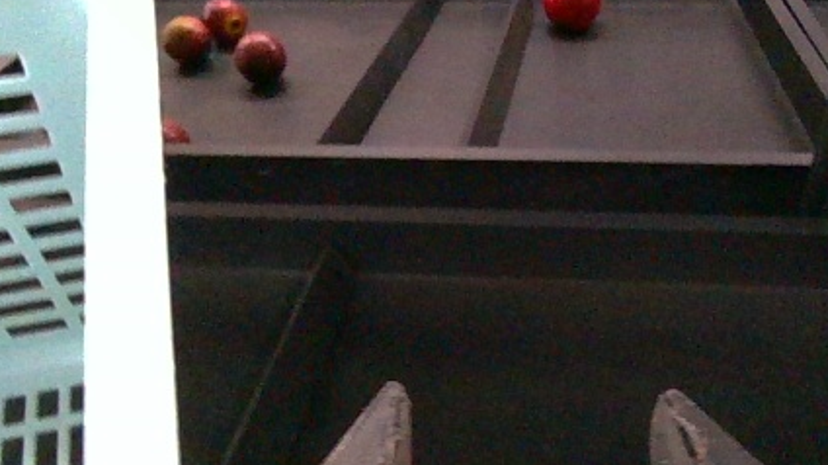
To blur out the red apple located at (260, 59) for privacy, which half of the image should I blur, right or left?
Left.
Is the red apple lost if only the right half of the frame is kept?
Yes.
